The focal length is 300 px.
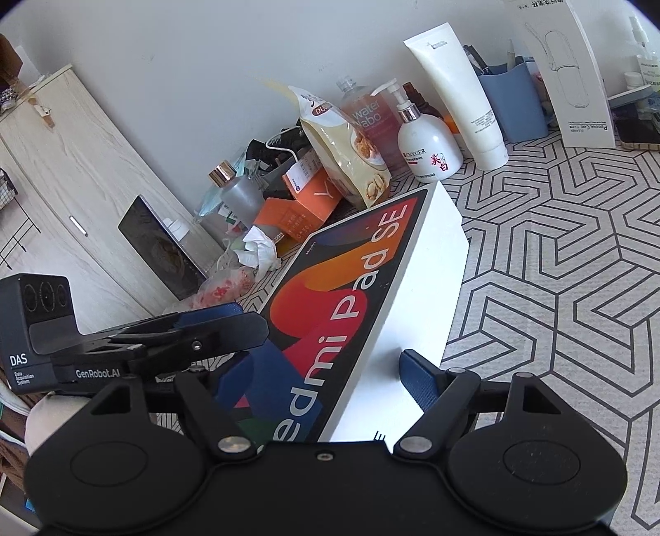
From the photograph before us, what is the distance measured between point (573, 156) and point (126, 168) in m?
1.223

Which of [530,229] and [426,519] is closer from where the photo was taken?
[426,519]

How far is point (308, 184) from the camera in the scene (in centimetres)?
43.2

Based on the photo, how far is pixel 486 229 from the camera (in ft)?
0.848

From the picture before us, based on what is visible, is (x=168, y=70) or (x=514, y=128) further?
(x=168, y=70)

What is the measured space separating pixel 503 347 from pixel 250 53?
63.3cm

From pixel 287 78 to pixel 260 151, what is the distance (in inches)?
6.22

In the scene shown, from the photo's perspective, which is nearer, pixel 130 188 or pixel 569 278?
pixel 569 278

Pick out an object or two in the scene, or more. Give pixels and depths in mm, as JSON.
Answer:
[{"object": "wooden cabinet", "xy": [74, 181], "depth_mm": 749}]

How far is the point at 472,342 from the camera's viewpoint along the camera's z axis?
19.4cm

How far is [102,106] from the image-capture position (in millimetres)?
790

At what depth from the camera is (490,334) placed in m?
0.189

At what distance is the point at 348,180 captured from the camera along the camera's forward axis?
1.184 ft

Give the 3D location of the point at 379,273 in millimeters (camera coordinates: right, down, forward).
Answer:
(32, -8, 175)

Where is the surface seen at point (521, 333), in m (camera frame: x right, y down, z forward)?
(0.131, 0.031, 0.172)

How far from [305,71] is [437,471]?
593 millimetres

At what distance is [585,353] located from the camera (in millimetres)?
132

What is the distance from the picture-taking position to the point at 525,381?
75mm
